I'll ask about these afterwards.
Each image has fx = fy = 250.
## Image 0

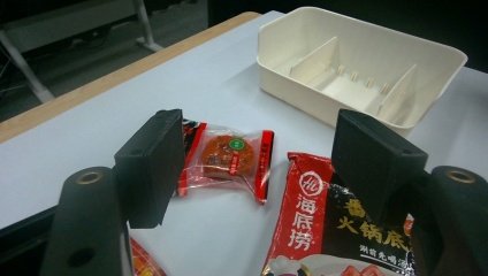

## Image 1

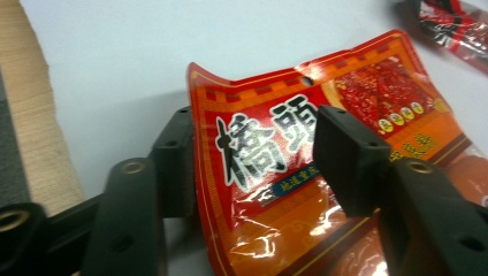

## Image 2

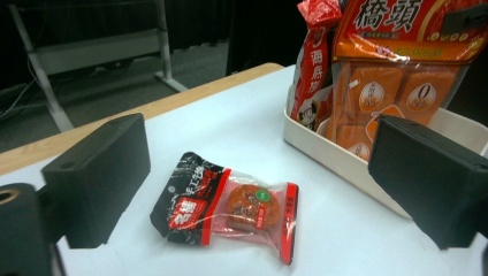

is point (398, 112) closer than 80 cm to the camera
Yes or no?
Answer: yes
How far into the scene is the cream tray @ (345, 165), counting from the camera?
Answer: 32.6 cm
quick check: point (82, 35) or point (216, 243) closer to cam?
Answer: point (216, 243)
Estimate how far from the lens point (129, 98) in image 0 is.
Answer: 38.3 cm
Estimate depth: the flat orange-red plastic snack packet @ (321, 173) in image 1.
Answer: 10.5 cm
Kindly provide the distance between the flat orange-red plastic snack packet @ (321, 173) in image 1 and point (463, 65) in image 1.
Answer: 21.6 cm
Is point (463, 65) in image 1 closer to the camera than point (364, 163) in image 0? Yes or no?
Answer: no
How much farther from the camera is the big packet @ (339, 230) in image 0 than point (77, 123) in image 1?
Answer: 12.0 cm
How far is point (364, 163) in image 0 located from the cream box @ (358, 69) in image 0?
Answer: 36.2 cm
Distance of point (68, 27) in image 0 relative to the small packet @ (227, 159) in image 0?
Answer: 164.1 cm
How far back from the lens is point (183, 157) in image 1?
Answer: 7.5 cm
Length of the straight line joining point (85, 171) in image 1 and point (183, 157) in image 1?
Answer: 4.2 cm
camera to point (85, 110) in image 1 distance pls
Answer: 9.9 cm
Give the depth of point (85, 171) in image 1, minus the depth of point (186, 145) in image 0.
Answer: -21.4 cm
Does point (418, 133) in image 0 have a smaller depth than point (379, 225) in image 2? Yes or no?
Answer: no
